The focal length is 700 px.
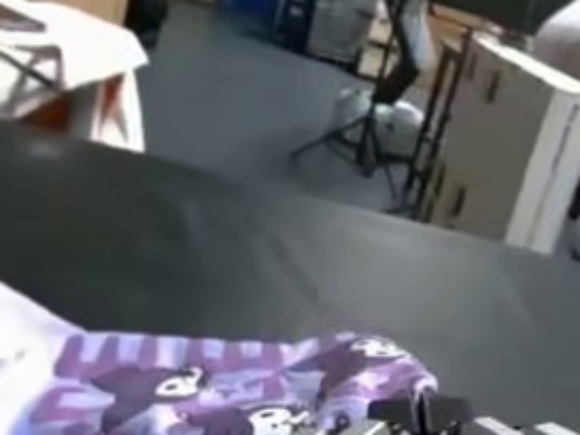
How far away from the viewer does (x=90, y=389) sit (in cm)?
30.2

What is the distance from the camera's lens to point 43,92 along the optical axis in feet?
2.838

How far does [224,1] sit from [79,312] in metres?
7.286

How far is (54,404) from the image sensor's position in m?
0.291

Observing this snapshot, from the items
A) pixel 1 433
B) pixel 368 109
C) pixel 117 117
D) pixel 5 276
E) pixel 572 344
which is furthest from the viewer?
pixel 368 109

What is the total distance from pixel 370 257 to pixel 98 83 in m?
0.746

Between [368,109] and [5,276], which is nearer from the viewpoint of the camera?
[5,276]

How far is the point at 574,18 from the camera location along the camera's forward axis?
2643 millimetres

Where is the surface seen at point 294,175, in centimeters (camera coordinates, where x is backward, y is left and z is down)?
(-322.8, -3.2, -19.1)

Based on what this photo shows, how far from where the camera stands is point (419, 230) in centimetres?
62.3

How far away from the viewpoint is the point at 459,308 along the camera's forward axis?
0.504 meters

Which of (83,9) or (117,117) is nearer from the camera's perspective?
(117,117)

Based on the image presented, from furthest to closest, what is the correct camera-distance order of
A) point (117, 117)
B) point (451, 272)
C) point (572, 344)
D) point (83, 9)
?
point (83, 9)
point (117, 117)
point (451, 272)
point (572, 344)

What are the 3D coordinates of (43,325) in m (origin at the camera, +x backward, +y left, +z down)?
(-0.340, 0.112, 0.050)

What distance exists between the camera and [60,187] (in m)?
0.541

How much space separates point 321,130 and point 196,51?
1.495 metres

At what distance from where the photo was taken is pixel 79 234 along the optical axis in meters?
0.482

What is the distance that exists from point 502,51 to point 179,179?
1282mm

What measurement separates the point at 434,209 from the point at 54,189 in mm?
1537

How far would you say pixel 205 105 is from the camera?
3.890 m

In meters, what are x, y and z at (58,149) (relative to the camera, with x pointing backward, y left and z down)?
(-0.605, 0.186, -0.055)

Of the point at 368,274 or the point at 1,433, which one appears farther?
the point at 368,274

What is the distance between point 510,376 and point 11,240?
12.70 inches
